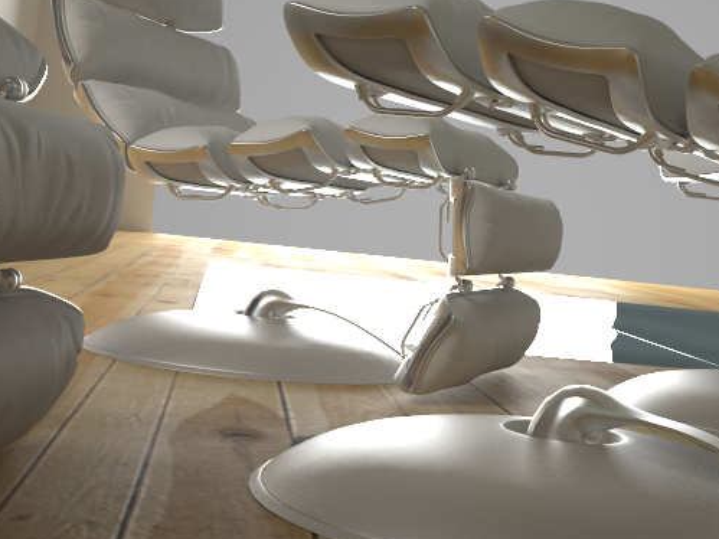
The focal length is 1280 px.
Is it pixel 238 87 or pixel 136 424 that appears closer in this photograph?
pixel 136 424

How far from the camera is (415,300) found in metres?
3.82

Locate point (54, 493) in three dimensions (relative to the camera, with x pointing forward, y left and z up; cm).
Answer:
(104, 24, -17)

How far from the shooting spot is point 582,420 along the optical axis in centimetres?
112

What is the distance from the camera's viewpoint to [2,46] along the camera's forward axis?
3.64ft

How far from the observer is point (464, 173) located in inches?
70.2

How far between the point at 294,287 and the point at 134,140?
2030 mm

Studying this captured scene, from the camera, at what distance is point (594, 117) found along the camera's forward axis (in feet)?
3.50

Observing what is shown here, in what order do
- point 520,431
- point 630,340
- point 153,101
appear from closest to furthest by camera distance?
point 520,431
point 153,101
point 630,340

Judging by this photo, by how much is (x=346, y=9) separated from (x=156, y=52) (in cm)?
112

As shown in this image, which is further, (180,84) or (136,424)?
(180,84)

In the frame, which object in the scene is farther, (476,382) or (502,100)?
(476,382)

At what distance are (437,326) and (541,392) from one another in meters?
0.34

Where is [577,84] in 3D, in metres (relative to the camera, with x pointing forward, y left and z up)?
(0.89, -0.15, 0.13)

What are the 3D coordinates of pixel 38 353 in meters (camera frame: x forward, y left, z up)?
(1.07, 0.26, -0.07)

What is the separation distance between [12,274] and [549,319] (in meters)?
2.65

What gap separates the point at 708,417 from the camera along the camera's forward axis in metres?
1.70

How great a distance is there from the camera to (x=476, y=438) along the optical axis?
110 centimetres

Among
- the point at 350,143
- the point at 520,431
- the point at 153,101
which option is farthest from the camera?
the point at 153,101

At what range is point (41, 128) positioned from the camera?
96 cm

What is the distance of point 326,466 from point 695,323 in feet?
10.6

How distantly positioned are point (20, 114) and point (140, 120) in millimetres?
929

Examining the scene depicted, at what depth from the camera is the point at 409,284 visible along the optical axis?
468 cm
